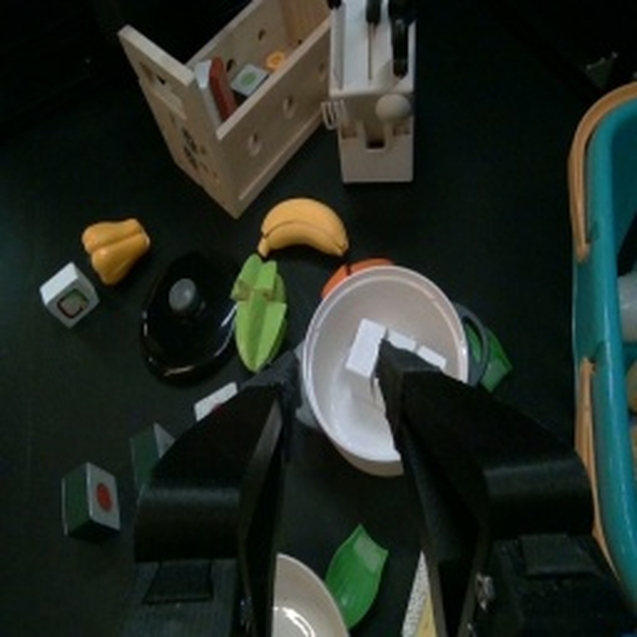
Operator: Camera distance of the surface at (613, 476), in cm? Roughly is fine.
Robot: 18cm
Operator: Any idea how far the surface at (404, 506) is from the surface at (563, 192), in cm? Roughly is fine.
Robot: 28cm
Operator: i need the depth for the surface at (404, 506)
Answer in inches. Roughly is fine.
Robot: 12in
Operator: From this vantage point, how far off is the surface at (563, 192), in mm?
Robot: 385mm
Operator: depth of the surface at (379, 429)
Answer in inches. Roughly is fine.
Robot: 12in
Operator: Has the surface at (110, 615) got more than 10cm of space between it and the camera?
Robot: Yes
